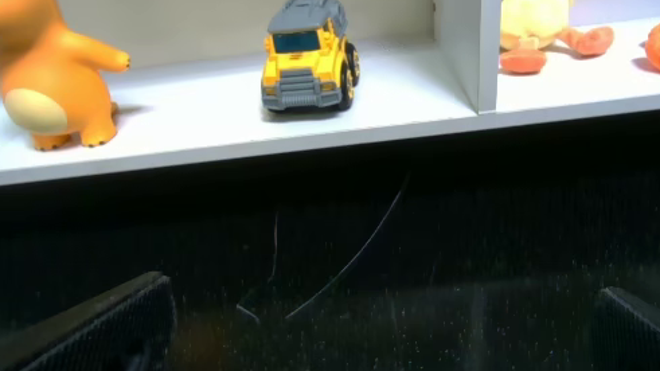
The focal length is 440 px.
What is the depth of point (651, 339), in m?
0.08
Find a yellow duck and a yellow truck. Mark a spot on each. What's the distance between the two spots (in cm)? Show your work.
Yellow duck: at (537, 3), depth: about 33.1 cm
Yellow truck: at (312, 58), depth: about 30.9 cm
Difference across the image: about 17.6 cm
Depth difference = 33.1 - 30.9 = 2.2 cm
Total distance = sqrt(difference across the image^2 + depth difference^2) = sqrt(17.6^2 + 2.2^2) = 17.7 cm
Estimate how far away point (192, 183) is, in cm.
44.4
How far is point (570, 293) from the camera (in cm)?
27.6
